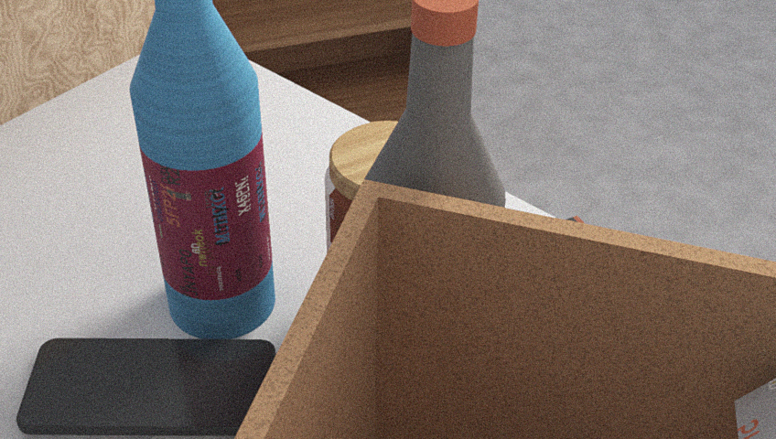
If I'm looking through this camera, how far away is the phone at [143, 386]? Roughly is fine. Reply in plain English.
65 centimetres from the camera.
Given the spot at pixel [650, 174] and the spot at pixel [150, 170], return the one closer to the camera. Reply in plain English.
The spot at pixel [150, 170] is the nearer one.
Need depth of the spot at pixel [702, 251] from the camera. Roughly is fine. Reply in plain English.
The spot at pixel [702, 251] sits about 44 centimetres away.
